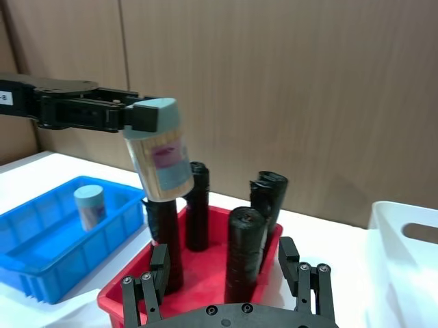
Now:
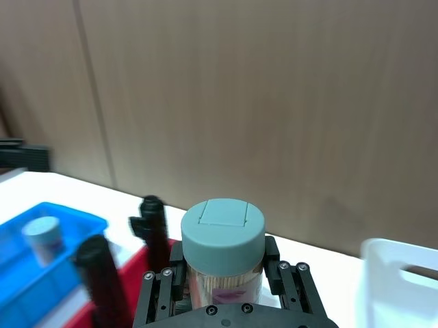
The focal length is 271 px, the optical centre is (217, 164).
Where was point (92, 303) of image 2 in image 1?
[156, 242]
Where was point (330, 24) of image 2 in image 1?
[348, 27]
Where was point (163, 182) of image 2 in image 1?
hidden
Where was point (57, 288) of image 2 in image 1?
[107, 243]
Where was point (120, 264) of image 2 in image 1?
hidden
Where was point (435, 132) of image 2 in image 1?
[429, 117]
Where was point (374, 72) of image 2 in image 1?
[382, 66]
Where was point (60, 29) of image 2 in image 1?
[100, 21]
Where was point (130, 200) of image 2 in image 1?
hidden
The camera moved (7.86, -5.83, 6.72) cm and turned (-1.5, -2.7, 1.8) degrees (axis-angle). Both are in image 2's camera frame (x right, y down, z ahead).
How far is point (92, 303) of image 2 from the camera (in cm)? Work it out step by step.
Same point in image 1: (156, 242)
Lens distortion: small
Without the rotation = (156, 242) rotated by (1.5, 2.7, -1.8) degrees = (172, 235)
Disparity in x = 172 - 92 = 80 px
Pixels from centre = 172 - 217 = -45 px
Depth = (focal length × move right - pixels from centre × move ahead) / disparity = (271 × 7.86 - (-45) × 6.72) / 80 = (2130.06 - (-302.4)) / 80 = 2432.46 / 80 = 30.4 cm
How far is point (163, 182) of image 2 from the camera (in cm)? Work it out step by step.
Same point in image 1: hidden, so can't triangulate
Depth ≈ 62.9 cm
